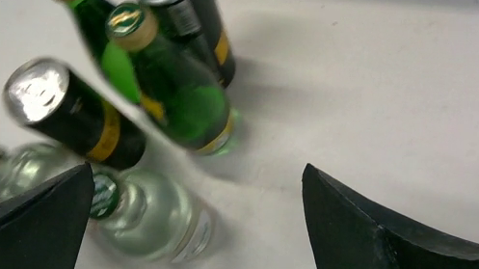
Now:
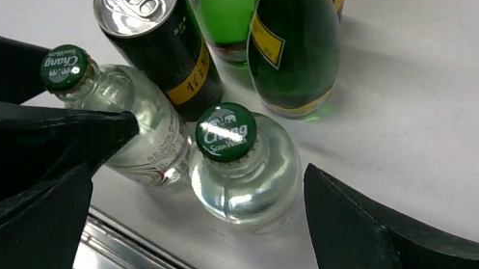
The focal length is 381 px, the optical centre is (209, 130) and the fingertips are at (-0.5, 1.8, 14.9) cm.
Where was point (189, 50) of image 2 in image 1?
[94, 119]
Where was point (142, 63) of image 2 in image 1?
[57, 136]
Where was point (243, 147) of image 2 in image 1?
[111, 205]
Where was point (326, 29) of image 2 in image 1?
[194, 86]
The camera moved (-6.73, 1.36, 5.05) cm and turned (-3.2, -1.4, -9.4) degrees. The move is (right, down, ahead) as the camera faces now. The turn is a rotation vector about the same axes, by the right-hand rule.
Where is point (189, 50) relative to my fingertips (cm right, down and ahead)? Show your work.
In image 1: (94, 119)
Lens distortion: small
With the camera's turn undone = (94, 119) rotated by (3.2, 1.4, 9.4) degrees = (109, 80)
Shift in x = 109 - 189 = -80 px
Pixels from centre = 109 - 209 = -100 px
Depth = (focal length * move right - pixels from centre * move ahead) / shift = (381 * (-6.73) - (-100) * 5.05) / (-80) = (-2564.13 - (-505)) / (-80) = -2059.13 / (-80) = 25.7 cm
Right of the camera = (x - centre x) * depth / focal length = (189 - 209) * 25.7 / 381 = -1.3 cm
Down from the camera = (y - centre y) * depth / focal length = (50 - 130) * 25.7 / 381 = -5.4 cm
From the fingertips = (right, down, depth) - fingertips = (-1.3, -5.4, 25.7) - (-0.5, 1.8, 14.9) = (-0.8, -7.2, 10.8) cm
Between the fingers? no
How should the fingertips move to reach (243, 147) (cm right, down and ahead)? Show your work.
In image 1: (111, 205)
Lens distortion: small
With the camera's turn undone = (111, 205) rotated by (3.2, 1.4, 9.4) degrees = (113, 167)
Shift in x = 113 - 243 = -130 px
Pixels from centre = 113 - 209 = -96 px
Depth = (focal length * move right - pixels from centre * move ahead) / shift = (381 * (-6.73) - (-96) * 5.05) / (-130) = (-2564.13 - (-484.8)) / (-130) = -2079.33 / (-130) = 16.0 cm
Right of the camera = (x - centre x) * depth / focal length = (243 - 209) * 16.0 / 381 = 1.4 cm
Down from the camera = (y - centre y) * depth / focal length = (147 - 130) * 16.0 / 381 = 0.7 cm
From the fingertips = (right, down, depth) - fingertips = (1.4, 0.7, 16.0) - (-0.5, 1.8, 14.9) = (1.9, -1.1, 1.1) cm
Between the fingers? no
